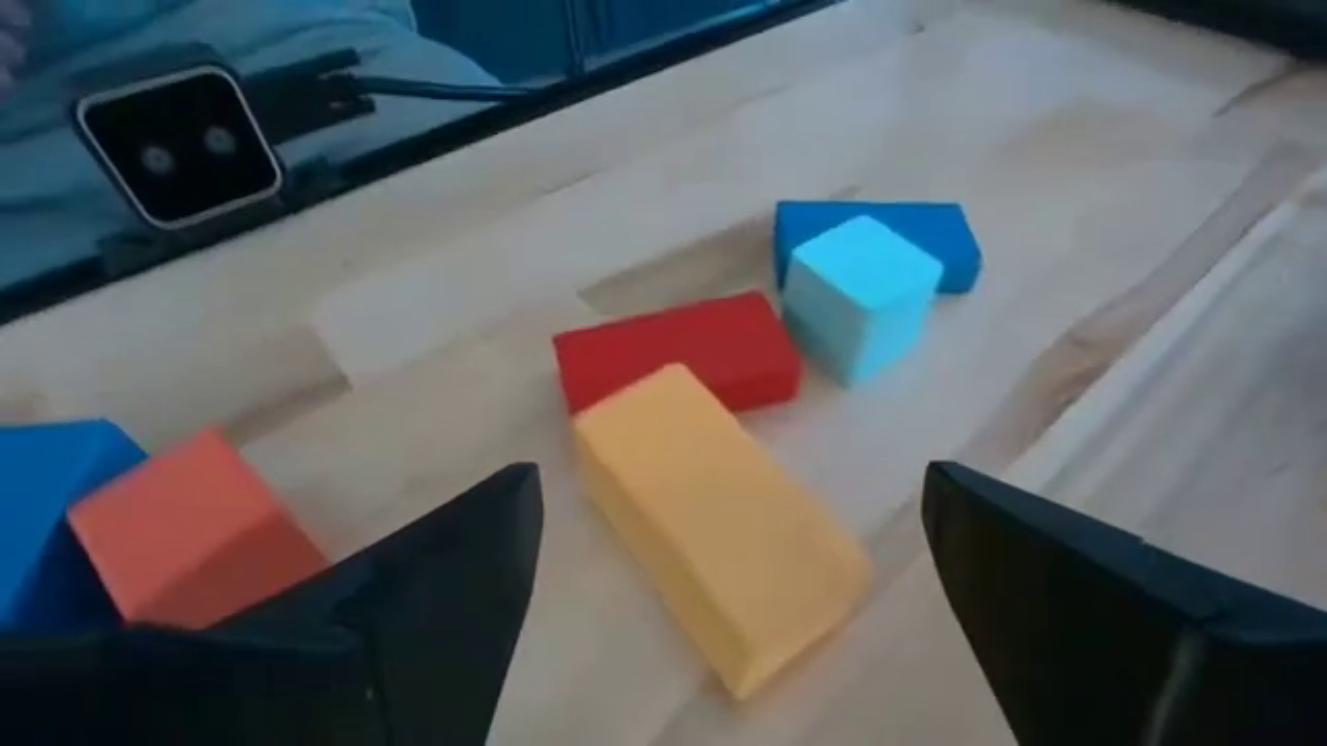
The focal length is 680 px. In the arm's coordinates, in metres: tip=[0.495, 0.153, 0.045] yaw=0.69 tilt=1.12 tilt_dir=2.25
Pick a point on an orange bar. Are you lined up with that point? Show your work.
Orange bar: pixel (714, 519)
Going straight down, the gripper lands at: (731, 561)
Error right in the image ≈ -0.003 m
Error up in the image ≈ 0.009 m
Image right, in the arm's axes = (cos(yaw), sin(yaw)) = (cos(0.69), sin(0.69)) = (0.771, 0.637)
Image up, in the arm's axes = (-sin(yaw), cos(yaw)) = (-0.637, 0.771)
Move = error right * image right + error up * image up = -0.003 * (0.771, 0.637) + 0.009 * (-0.637, 0.771) = (-0.008, 0.005) m
Target = tip + move = (0.495, 0.153) + (-0.008, 0.005) = (0.487, 0.158) m
Length of the move = sqrt((-0.008)^2 + 0.005^2) = 0.009 m
Lined up (within 0.02 m)? 0.009 < 0.02, so yes
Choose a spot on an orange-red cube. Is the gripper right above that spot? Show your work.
Orange-red cube: pixel (198, 550)
Going straight down, the gripper lands at: (731, 561)
Error right in the image ≈ -0.102 m
Error up in the image ≈ 0.002 m
Image right, in the arm's axes = (cos(yaw), sin(yaw)) = (cos(0.69), sin(0.69)) = (0.771, 0.637)
Image up, in the arm's axes = (-sin(yaw), cos(yaw)) = (-0.637, 0.771)
Move = error right * image right + error up * image up = -0.102 * (0.771, 0.637) + 0.002 * (-0.637, 0.771) = (-0.080, -0.063) m
Target = tip + move = (0.495, 0.153) + (-0.080, -0.063) = (0.415, 0.090) m
Length of the move = sqrt((-0.080)^2 + (-0.063)^2) = 0.102 m
Lined up (within 0.02 m)? 0.102 >= 0.02, so no
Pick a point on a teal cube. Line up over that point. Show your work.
Teal cube: pixel (861, 293)
Going straight down, the gripper lands at: (731, 561)
Error right in the image ≈ 0.035 m
Error up in the image ≈ 0.069 m
Image right, in the arm's axes = (cos(yaw), sin(yaw)) = (cos(0.69), sin(0.69)) = (0.771, 0.637)
Image up, in the arm's axes = (-sin(yaw), cos(yaw)) = (-0.637, 0.771)
Move = error right * image right + error up * image up = 0.035 * (0.771, 0.637) + 0.069 * (-0.637, 0.771) = (-0.017, 0.075) m
Target = tip + move = (0.495, 0.153) + (-0.017, 0.075) = (0.478, 0.228) m
Length of the move = sqrt((-0.017)^2 + 0.075^2) = 0.077 m
Lined up before moving (within 0.02 m)? 0.077 >= 0.02, so no
